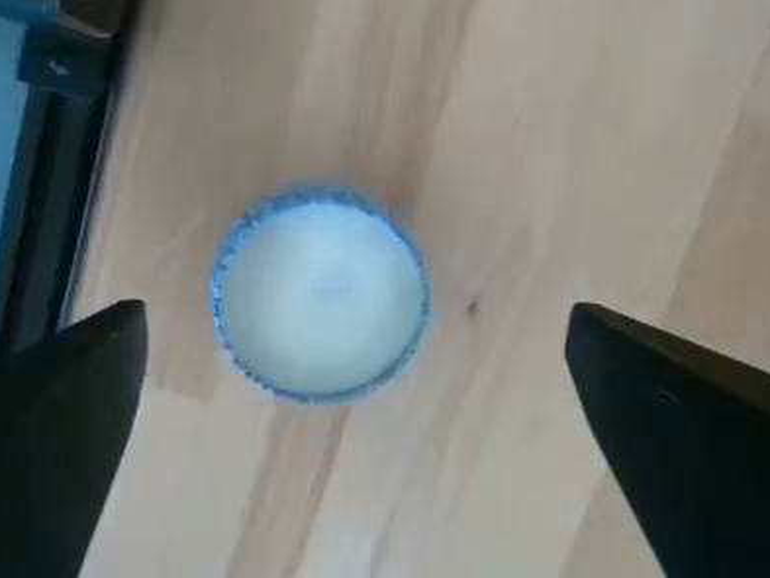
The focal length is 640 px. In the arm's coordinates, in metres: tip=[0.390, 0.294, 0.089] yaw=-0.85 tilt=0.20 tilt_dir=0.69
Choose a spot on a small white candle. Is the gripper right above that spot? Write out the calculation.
Small white candle: at (320, 296)
Spot straight below the gripper: (342, 254)
Gap right in the image ~ -0.006 m
Gap up in the image ~ -0.012 m
Image right, in the arm's axes = (cos(yaw), sin(yaw)) = (cos(-0.85), sin(-0.85)) = (0.660, -0.751)
Image up, in the arm's axes = (-sin(yaw), cos(yaw)) = (0.751, 0.660)
Move = gap right * image right + gap up * image up = -0.006 * (0.660, -0.751) + (-0.012) * (0.751, 0.660) = (-0.013, -0.003) m
Target = tip + move = (0.390, 0.294) + (-0.013, -0.003) = (0.377, 0.291) m
Length of the move = sqrt((-0.013)**2 + (-0.003)**2) = 0.013 m
Lined up (within 0.02 m)? 0.013 < 0.02, so yes
